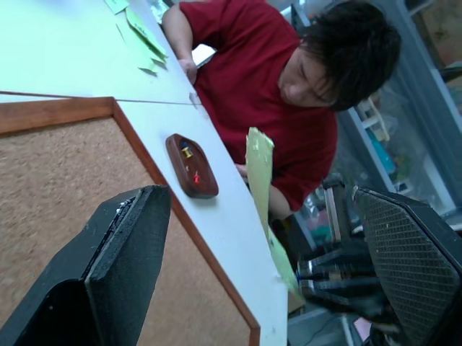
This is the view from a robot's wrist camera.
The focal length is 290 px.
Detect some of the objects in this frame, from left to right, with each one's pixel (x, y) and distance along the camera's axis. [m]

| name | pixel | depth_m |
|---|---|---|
| cork board | [53, 180] | 0.175 |
| green paper piece | [133, 20] | 0.487 |
| green paper piece | [143, 57] | 0.454 |
| brown wooden tray | [194, 173] | 0.377 |

